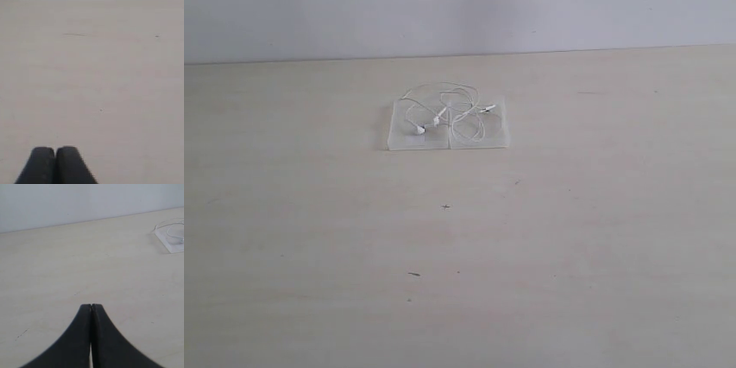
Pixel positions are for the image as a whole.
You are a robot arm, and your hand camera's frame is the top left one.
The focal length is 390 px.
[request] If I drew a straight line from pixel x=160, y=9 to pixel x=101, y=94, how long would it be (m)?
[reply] 0.264 m
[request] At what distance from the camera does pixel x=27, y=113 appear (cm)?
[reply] 43.1 cm
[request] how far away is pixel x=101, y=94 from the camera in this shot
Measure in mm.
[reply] 462 mm
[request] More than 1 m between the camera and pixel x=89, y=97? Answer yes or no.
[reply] no
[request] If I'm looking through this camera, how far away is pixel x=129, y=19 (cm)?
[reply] 62.7 cm
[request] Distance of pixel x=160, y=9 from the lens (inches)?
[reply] 25.9 in
